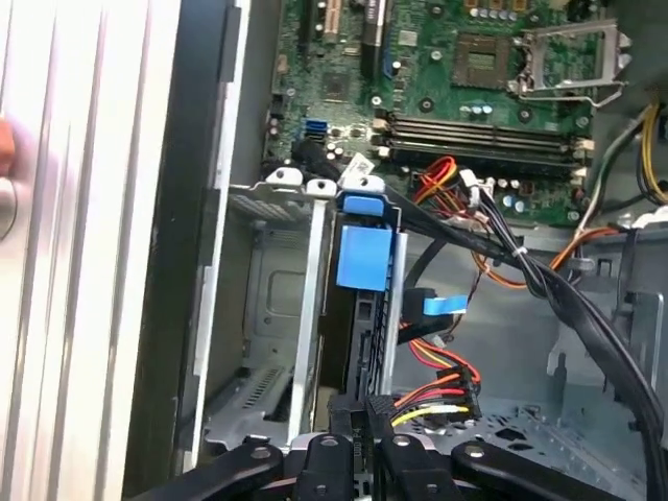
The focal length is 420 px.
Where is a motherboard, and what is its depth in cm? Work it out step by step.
Pixel: (404, 84)
Edges: (273, 96), (591, 113)
Apparent span = sqrt((591 - 273)^2 + (113 - 96)^2) = 318 px
Real span ≈ 24.2 cm
Distance = focal length * real span / apparent span = 420 * 24.2 / 318 = 32.0 cm
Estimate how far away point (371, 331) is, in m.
0.182
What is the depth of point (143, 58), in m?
0.349
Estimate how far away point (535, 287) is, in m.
0.256
